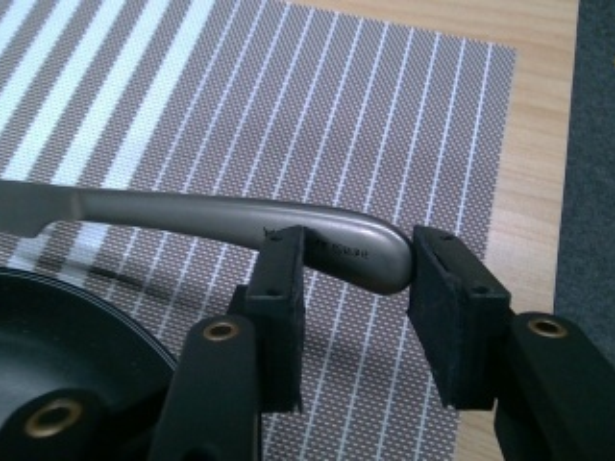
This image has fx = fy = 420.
Q1. Any idea how far the table knife @ <204, 216> is from the striped placemat @ <300, 116> in centimetres? Reply in plain English.
A1. My estimate is 8.9 centimetres.

Q2. Any idea how far point <492, 260> is from point <264, 196> in centimetres? Reply in plain English.
A2. My estimate is 9.7 centimetres.

Q3. Any idea how far point <412, 24> is from point <485, 185> in centimetres? Reply in plain English.
A3. My estimate is 9.2 centimetres.

Q4. Any idea how far point <50, 154> is from point <125, 127> in centimetres? Reply in plain English.
A4. My estimate is 3.5 centimetres.

Q5. The table knife @ <204, 216> or the striped placemat @ <300, 116>, which one's closer? Reply in plain English.
A5. Looks like the table knife.

Q6. When you look at this picture and think about how far things are from the camera, which would you say is nearer, point <50, 154> or point <492, 260>? Reply in plain English.
A6. It looks like point <492, 260> is nearer.

